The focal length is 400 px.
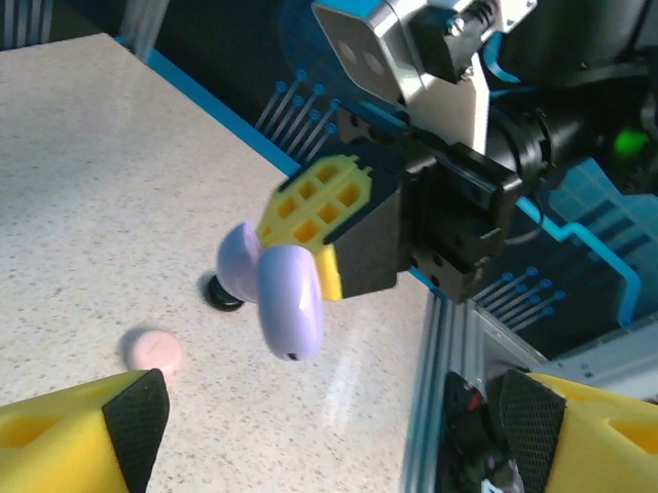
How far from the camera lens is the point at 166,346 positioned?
382 millimetres

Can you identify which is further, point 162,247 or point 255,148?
point 255,148

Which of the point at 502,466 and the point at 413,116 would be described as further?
the point at 502,466

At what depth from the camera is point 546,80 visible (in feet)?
0.615

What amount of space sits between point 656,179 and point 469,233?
0.383ft

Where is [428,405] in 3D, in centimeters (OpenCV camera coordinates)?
(14.0, 22.4, 56.0)

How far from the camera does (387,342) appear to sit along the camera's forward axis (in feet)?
1.925

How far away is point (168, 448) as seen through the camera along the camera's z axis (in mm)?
350

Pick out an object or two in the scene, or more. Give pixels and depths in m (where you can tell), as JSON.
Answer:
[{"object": "black case", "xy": [221, 293]}, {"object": "pink case", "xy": [152, 352], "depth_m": 0.371}]

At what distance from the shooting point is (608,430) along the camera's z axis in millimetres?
63

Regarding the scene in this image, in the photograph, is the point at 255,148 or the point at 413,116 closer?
the point at 413,116

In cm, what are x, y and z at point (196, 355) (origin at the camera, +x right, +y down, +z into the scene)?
(-13.7, 11.4, 41.4)

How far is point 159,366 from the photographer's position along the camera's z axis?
369 mm

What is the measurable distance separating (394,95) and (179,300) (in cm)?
36.2

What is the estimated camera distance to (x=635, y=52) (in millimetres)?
182

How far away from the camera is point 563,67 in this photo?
180 mm

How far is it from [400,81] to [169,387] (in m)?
0.353

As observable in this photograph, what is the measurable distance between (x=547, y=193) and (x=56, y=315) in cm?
68.2
